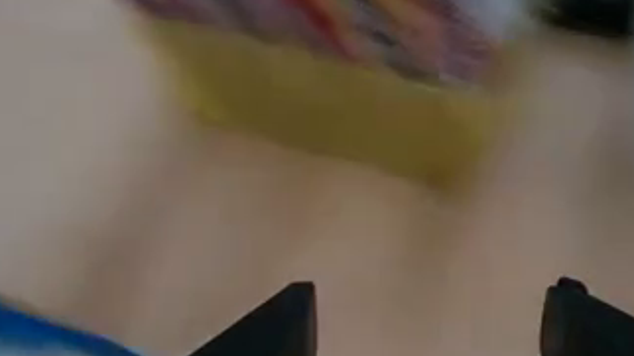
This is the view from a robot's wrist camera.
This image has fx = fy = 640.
the point at (396, 221) camera depth (centimeters):
29.1
the point at (390, 351) camera depth (centimeters):
25.0
the point at (595, 138) camera depth (centimeters):
31.7
the point at (254, 117) camera depth (centimeters):
33.7
the point at (406, 225) camera depth (centimeters):
28.9
the point at (398, 195) camera depth (centimeters):
30.0
the point at (22, 207) z distance from camera (centimeters):
30.7
the point at (398, 195) / the point at (396, 221) distance (centimeters):
1.5
